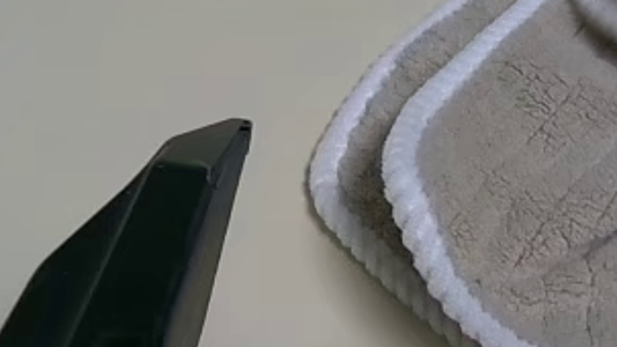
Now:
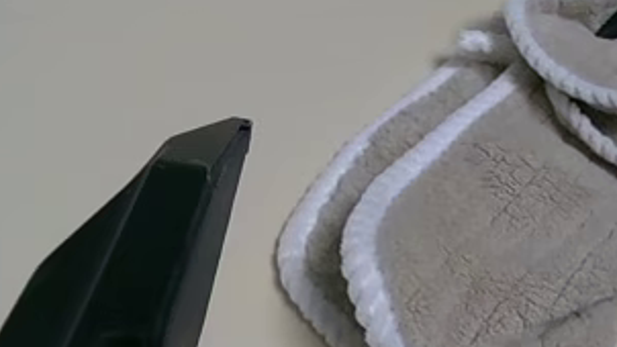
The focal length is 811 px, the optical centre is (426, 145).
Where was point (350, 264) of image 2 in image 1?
[393, 188]
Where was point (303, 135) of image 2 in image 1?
[327, 58]
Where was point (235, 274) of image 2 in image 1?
[268, 202]
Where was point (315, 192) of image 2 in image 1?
[345, 117]
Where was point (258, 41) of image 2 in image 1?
out of view
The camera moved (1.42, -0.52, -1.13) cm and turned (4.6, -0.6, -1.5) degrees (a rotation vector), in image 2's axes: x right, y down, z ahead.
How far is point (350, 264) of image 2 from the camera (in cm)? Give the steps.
Match in image 1: (393, 188)
Lens distortion: small
Corrected for the turn = (393, 188) rotated by (-4.6, 0.6, 1.5) degrees = (399, 253)
Parallax in x = 399 - 350 = 49 px
Pixels from centre = 399 - 426 = -27 px
Depth = (focal length * move right - pixels from centre * move ahead) / parallax = (811 * 1.42 - (-27) * (-1.13)) / 49 = (1151.62 - 30.51) / 49 = 1121.11 / 49 = 22.9 cm
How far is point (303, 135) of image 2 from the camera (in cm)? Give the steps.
Match in image 1: (327, 58)
Lens distortion: small
Corrected for the turn = (327, 58) rotated by (-4.6, 0.6, 1.5) degrees = (338, 121)
Parallax in x = 338 - 303 = 35 px
Pixels from centre = 338 - 426 = -88 px
Depth = (focal length * move right - pixels from centre * move ahead) / parallax = (811 * 1.42 - (-88) * (-1.13)) / 35 = (1151.62 - 99.44) / 35 = 1052.18 / 35 = 30.1 cm
